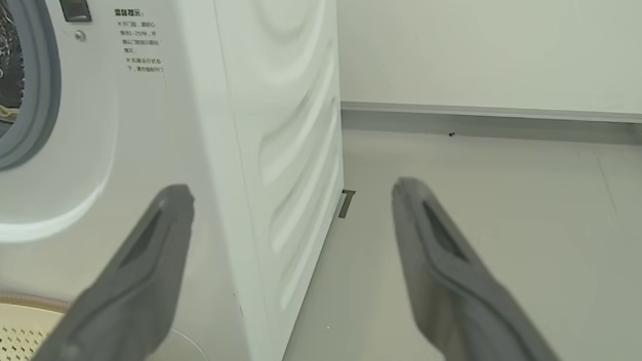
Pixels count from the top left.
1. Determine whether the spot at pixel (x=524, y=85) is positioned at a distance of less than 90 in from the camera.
Yes.
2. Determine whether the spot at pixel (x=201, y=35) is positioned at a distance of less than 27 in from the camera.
Yes.
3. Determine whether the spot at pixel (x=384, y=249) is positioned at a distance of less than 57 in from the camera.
Yes.
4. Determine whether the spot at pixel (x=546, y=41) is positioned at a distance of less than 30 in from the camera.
No.
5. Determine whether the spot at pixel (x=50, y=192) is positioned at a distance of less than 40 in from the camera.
Yes.
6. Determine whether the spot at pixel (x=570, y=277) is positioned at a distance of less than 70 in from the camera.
Yes.
